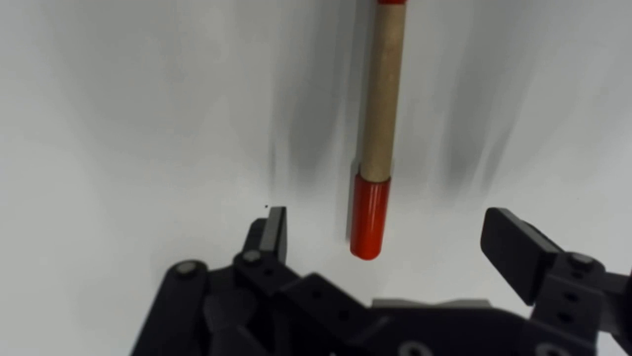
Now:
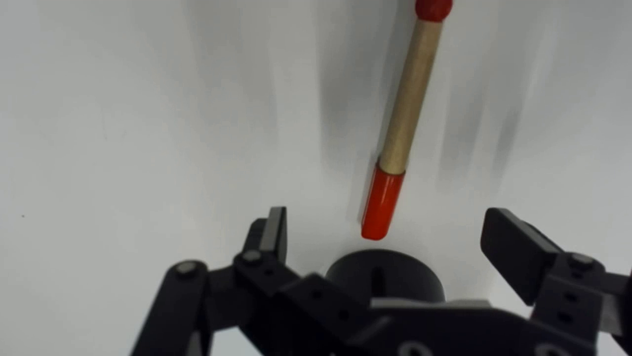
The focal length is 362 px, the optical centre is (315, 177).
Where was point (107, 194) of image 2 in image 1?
out of view
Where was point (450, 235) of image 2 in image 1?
[337, 275]
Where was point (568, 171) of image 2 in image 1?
[442, 215]
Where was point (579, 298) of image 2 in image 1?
on the gripper
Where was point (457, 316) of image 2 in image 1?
on the gripper
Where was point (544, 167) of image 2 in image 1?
[421, 210]
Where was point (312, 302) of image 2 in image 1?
on the gripper
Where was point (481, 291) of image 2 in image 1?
hidden
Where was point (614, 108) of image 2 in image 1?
[479, 159]
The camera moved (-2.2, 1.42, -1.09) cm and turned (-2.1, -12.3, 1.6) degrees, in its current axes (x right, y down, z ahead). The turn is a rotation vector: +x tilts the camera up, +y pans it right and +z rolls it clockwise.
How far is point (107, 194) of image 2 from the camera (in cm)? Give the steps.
In image 1: out of view, so can't triangulate
Estimated depth ≈ 26.2 cm
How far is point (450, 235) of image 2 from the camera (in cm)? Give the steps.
In image 1: (337, 275)
Lens distortion: small
With the camera's turn undone = (337, 275) rotated by (2.1, 12.3, -1.6) degrees = (419, 262)
Shift in x = 419 - 450 = -31 px
Pixels from centre = 419 - 315 = 104 px
Depth = (focal length * move right - pixels from centre * move ahead) / shift = (362 * (-2.2) - 104 * (-1.09)) / (-31) = (-796.4 - (-113.36)) / (-31) = -683.04 / (-31) = 22.0 cm
